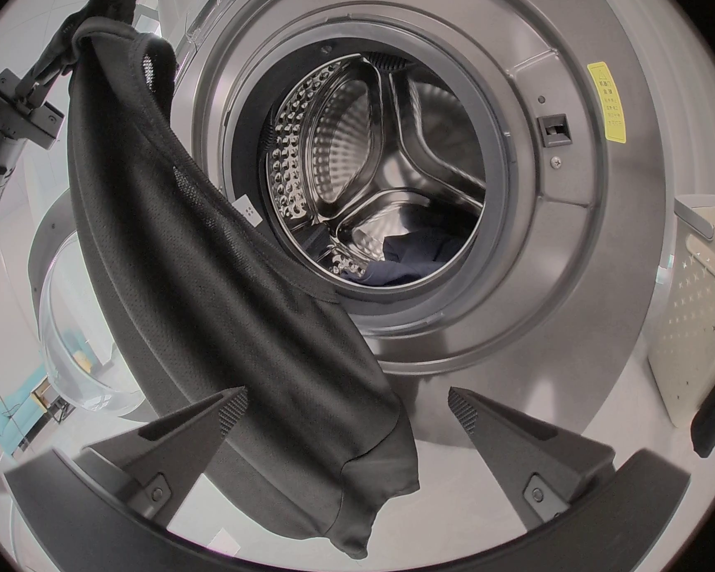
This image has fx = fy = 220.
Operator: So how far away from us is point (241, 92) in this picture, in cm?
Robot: 15.8 cm
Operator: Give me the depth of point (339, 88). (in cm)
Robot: 33.4 cm
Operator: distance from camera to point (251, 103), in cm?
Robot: 17.1 cm
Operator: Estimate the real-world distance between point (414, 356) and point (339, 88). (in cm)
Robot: 50.0 cm
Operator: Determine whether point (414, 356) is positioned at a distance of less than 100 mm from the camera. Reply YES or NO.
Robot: NO
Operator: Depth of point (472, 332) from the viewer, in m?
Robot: 0.202 m
